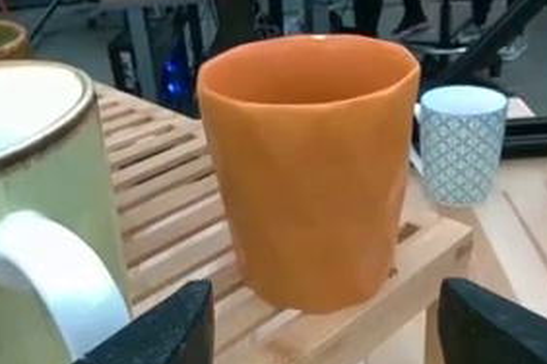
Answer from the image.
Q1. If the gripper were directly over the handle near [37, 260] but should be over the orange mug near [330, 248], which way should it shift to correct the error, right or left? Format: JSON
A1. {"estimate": "right"}

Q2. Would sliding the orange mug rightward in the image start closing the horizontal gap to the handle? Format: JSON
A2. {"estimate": "no"}

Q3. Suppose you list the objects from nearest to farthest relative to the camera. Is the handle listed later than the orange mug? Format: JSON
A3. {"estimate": "no"}

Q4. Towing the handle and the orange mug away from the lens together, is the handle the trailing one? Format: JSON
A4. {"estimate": "yes"}

